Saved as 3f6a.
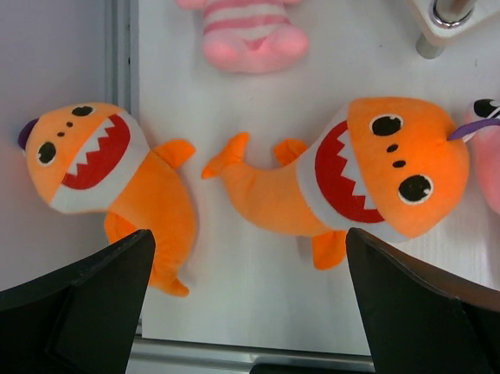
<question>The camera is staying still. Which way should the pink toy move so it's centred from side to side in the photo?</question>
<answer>left</answer>
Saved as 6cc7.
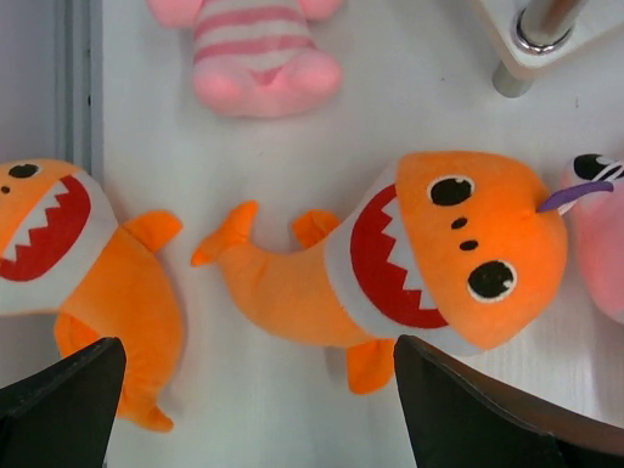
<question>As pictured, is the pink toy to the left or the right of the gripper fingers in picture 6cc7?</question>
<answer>right</answer>
